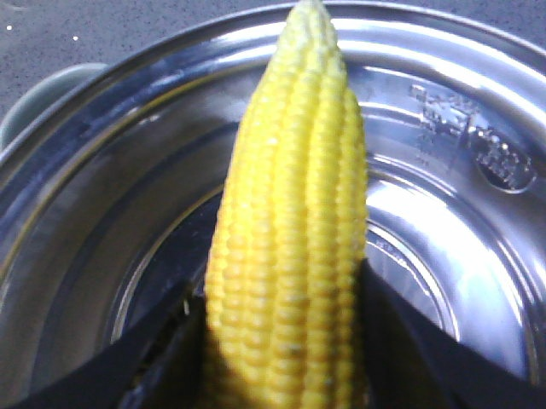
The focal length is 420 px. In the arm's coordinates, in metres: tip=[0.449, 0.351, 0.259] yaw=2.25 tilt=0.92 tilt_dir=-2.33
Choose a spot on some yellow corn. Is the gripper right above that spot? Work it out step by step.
Yellow corn: pixel (290, 231)
Where the gripper would land: (281, 309)
Gap right in the picture ≈ 0.007 m
Gap up in the picture ≈ 0.012 m
Picture right, in the arm's axes = (cos(yaw), sin(yaw)) = (cos(2.25), sin(2.25)) = (-0.628, 0.778)
Picture up, in the arm's axes = (-sin(yaw), cos(yaw)) = (-0.778, -0.628)
Move = gap right * picture right + gap up * picture up = 0.007 * (-0.628, 0.778) + 0.012 * (-0.778, -0.628) = (-0.014, -0.002) m
Target = tip + move = (0.449, 0.351) + (-0.014, -0.002) = (0.435, 0.349) m
Length of the move = sqrt((-0.014)^2 + (-0.002)^2) = 0.014 m
Lined up (within 0.02 m)? 0.014 < 0.02, so yes
